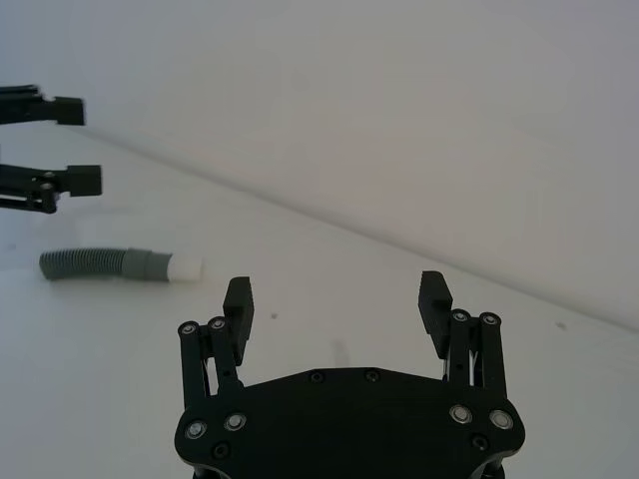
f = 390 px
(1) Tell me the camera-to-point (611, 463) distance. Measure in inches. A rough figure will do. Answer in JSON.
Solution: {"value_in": 10}
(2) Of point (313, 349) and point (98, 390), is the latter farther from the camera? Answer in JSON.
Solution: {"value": false}
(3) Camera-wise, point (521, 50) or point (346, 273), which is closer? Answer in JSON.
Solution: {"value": "point (521, 50)"}
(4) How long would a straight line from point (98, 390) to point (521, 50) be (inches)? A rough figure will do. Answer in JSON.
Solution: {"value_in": 15}
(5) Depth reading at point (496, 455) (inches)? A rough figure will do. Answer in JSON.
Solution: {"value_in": 4}
